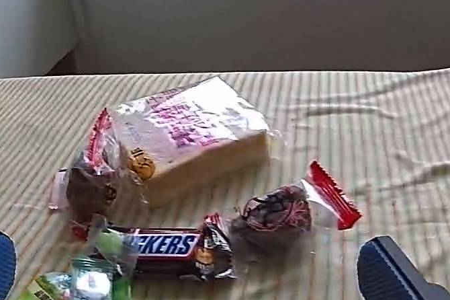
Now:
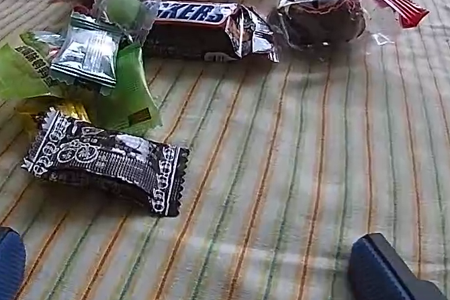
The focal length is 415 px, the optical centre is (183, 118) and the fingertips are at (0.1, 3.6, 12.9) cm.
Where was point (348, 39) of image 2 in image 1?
[297, 238]
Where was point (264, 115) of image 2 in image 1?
out of view
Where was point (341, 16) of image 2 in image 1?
[287, 229]
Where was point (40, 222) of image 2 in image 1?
out of view
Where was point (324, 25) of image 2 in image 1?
[274, 236]
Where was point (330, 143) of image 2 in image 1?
out of view
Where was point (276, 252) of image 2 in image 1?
out of view
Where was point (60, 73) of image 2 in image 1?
out of view
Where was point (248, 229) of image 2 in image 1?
out of view
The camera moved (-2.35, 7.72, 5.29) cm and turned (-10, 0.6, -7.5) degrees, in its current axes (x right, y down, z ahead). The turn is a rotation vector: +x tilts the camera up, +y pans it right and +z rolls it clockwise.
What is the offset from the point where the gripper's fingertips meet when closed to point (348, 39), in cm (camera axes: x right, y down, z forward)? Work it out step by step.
In image 1: (297, 238)
Lens distortion: too large to triangulate
Depth by eye ~ 18.5 cm
Right of the camera ~ 7.9 cm
Down from the camera ~ -3.8 cm
From the fingertips = (right, down, depth) - fingertips = (7.9, -3.8, 18.5) - (0.1, 3.6, 12.9) = (7.8, -7.4, 5.6) cm
Is that point where the fingertips would close? no
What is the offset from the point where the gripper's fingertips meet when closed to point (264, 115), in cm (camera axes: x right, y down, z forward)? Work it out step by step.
In image 1: out of view, so can't triangulate
Depth by eye ~ 15.8 cm
Right of the camera = (x - centre x) * depth / focal length = (264 - 183) * 15.8 / 415 = 3.1 cm
Down from the camera = (y - centre y) * depth / focal length = (115 - 118) * 15.8 / 415 = -0.1 cm
From the fingertips = (right, down, depth) - fingertips = (3.1, -0.1, 15.8) - (0.1, 3.6, 12.9) = (3.0, -3.7, 2.9) cm
Is that point where the fingertips would close? no
